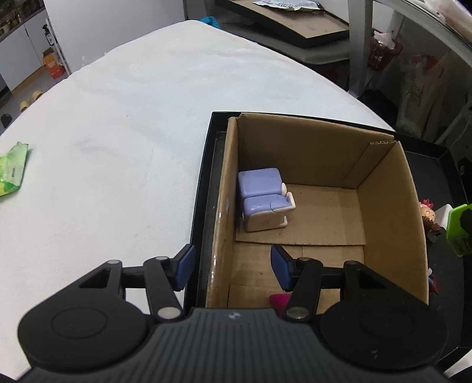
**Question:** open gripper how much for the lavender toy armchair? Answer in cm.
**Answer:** 4.3 centimeters

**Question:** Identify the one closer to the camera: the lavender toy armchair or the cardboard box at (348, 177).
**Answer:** the lavender toy armchair

